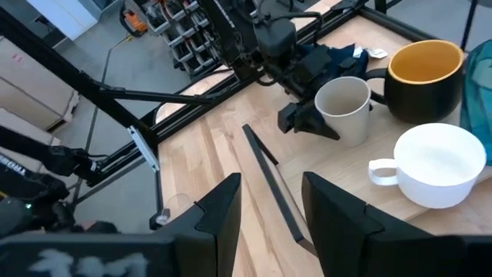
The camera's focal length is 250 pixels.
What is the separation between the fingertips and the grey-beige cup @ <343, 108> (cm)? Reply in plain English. The distance separating the grey-beige cup @ <343, 108> from the fingertips is 36.7 cm.
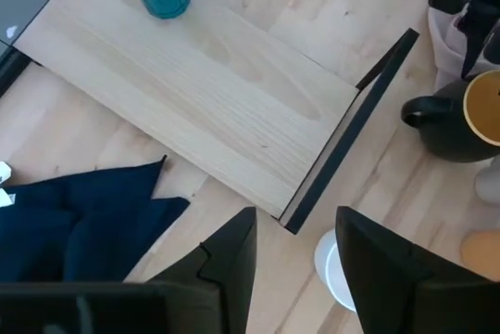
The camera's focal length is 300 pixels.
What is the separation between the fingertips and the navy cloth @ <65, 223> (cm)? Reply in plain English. The distance separating the navy cloth @ <65, 223> from the fingertips is 37.1 cm.
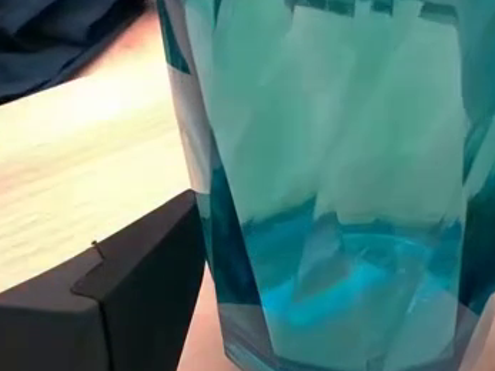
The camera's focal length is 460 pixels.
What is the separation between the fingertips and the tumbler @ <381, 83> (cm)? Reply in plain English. The distance separating the tumbler @ <381, 83> from the fingertips is 5.0 cm.
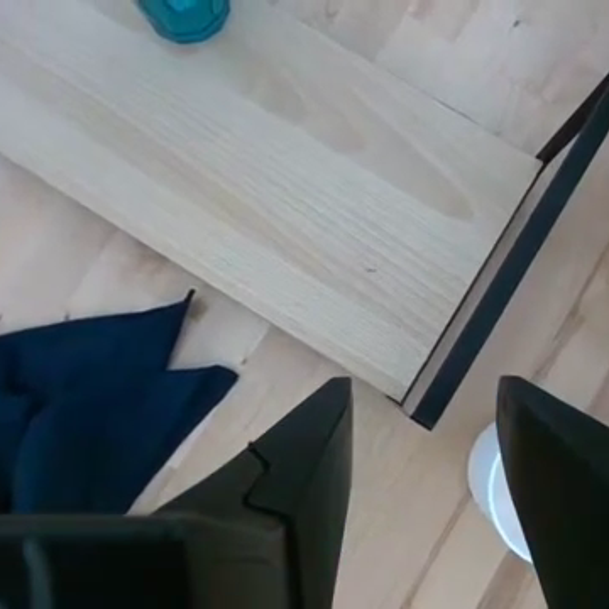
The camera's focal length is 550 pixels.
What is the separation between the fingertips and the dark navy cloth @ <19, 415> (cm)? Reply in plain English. The distance separating the dark navy cloth @ <19, 415> from the fingertips is 37.0 cm.
